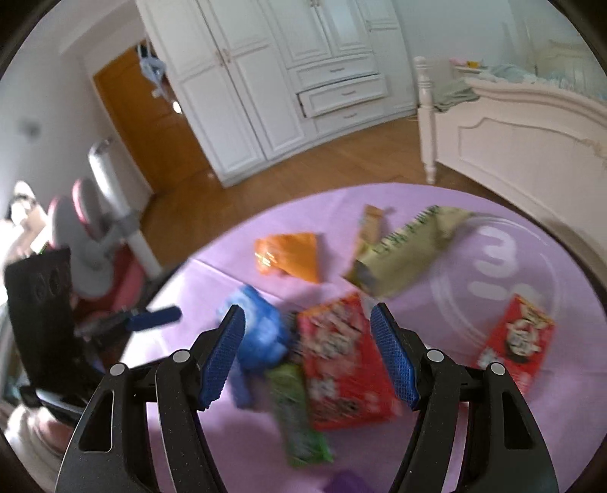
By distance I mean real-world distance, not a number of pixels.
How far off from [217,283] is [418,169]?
141.8 centimetres

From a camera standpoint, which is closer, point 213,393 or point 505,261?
point 213,393

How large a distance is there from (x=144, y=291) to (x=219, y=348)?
935mm

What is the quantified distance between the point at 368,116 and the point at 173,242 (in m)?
2.05

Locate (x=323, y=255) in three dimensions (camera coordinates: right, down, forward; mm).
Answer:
(19, 2, 251)

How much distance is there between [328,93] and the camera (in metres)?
1.65

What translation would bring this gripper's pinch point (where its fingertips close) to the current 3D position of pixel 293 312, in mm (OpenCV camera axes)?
(-13, 19, 85)

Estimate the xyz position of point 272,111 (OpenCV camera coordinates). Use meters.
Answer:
(-0.268, -1.145, 1.644)

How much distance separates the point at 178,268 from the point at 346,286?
459mm

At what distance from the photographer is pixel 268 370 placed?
0.17 m

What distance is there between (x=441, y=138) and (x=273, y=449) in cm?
124.6

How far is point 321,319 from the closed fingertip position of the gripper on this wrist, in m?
0.03

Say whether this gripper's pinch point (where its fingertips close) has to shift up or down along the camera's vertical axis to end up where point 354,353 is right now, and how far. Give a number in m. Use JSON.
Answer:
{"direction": "down", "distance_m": 0.027}

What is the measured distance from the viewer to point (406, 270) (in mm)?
194

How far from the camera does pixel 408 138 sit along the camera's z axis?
162.4 centimetres

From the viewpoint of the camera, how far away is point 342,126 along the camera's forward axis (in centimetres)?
191.0

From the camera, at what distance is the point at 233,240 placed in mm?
317

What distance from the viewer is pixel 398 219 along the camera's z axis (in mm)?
249

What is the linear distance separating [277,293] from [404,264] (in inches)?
4.99

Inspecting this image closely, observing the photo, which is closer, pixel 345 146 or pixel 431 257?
pixel 431 257

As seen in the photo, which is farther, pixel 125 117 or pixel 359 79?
pixel 125 117

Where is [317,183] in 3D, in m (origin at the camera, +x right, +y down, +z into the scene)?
(0.080, -0.452, 1.477)

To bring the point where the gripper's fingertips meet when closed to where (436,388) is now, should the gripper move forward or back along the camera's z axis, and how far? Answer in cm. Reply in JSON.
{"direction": "back", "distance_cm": 7.3}

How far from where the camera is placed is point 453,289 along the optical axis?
0.18 meters

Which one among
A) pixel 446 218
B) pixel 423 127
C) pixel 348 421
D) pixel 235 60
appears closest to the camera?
pixel 348 421

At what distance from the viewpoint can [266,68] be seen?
1395mm

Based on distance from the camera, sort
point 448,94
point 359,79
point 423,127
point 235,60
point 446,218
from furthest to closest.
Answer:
point 359,79, point 235,60, point 423,127, point 448,94, point 446,218
